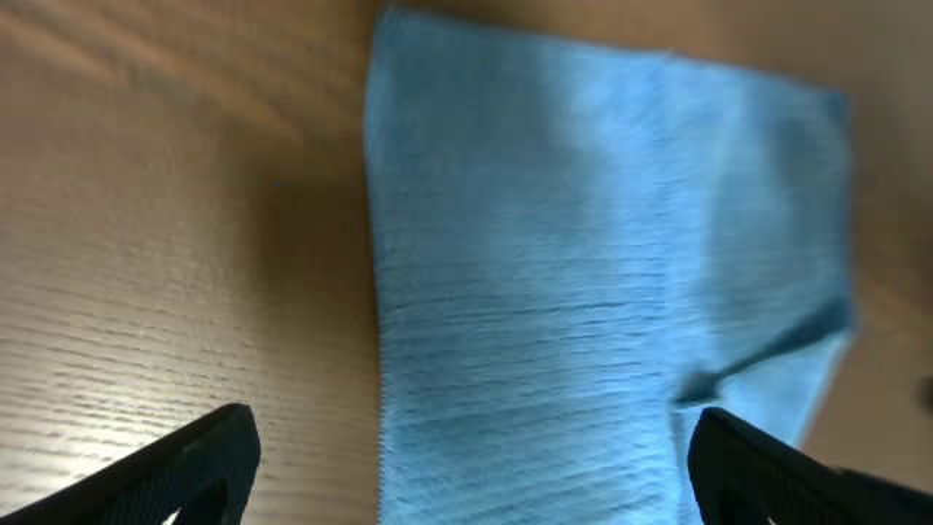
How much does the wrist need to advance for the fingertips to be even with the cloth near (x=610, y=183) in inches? Measured along the approach axis, the fingertips are short of the cloth near (x=610, y=183) by 6.1 inches.
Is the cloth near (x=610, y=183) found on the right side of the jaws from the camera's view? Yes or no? Yes
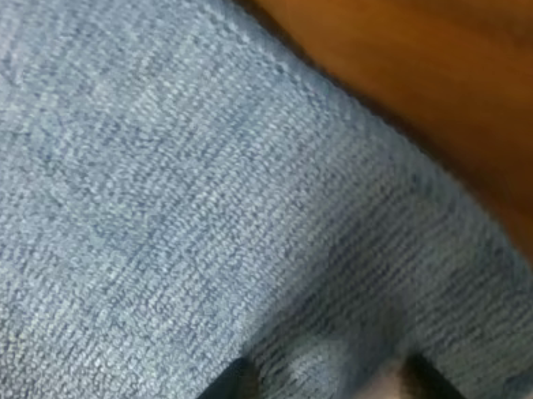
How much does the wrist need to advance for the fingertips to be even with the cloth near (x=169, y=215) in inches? Measured along the approach axis, the fingertips are short of the cloth near (x=169, y=215) by 0.4 inches.
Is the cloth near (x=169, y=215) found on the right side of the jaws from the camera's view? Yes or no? No
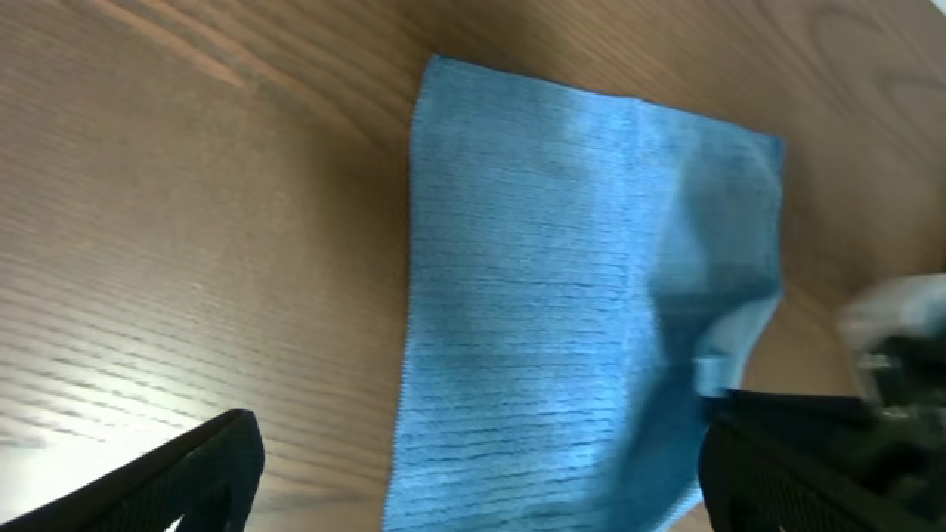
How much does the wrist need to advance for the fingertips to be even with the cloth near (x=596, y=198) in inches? Measured along the approach axis, the fingertips are short of the cloth near (x=596, y=198) by 9.1 inches.
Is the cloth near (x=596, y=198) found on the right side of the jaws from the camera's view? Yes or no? Yes
